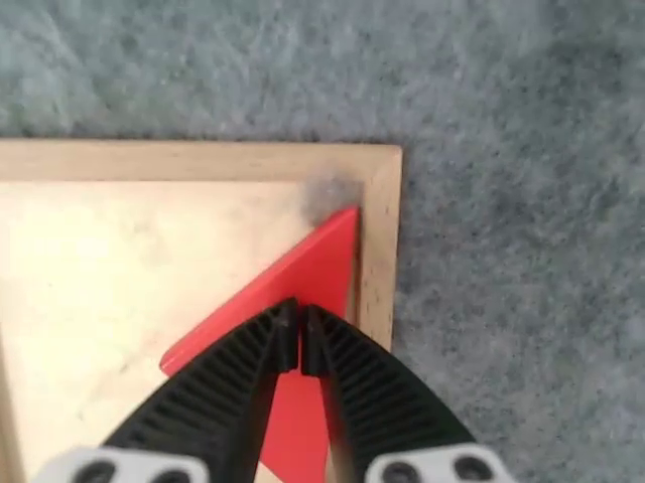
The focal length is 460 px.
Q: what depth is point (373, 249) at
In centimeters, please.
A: 12.6 cm, roughly.
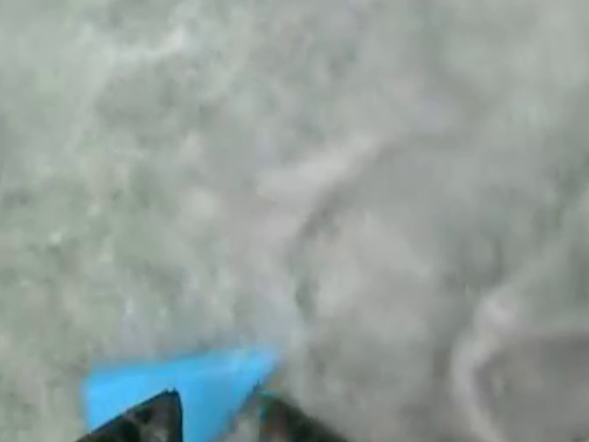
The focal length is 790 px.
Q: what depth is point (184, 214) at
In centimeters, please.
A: 14.1 cm, roughly.
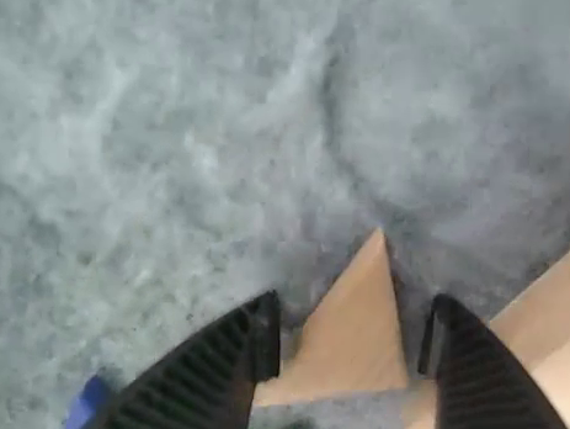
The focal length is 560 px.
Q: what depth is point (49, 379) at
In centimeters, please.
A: 13.7 cm, roughly.
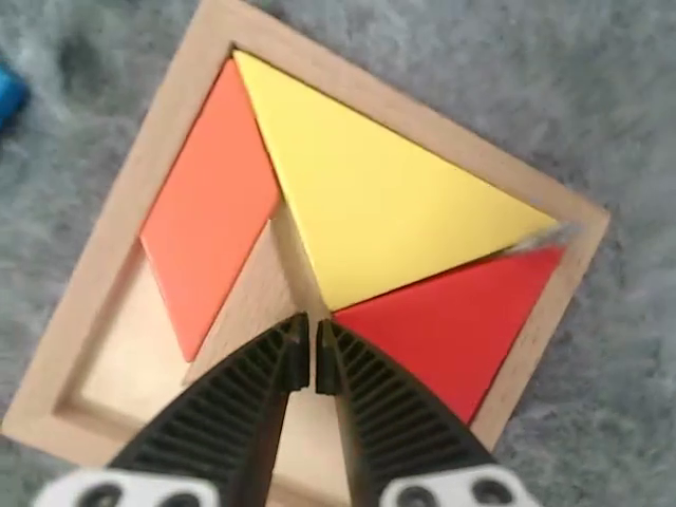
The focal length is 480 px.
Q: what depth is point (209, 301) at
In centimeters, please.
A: 12.1 cm, roughly.
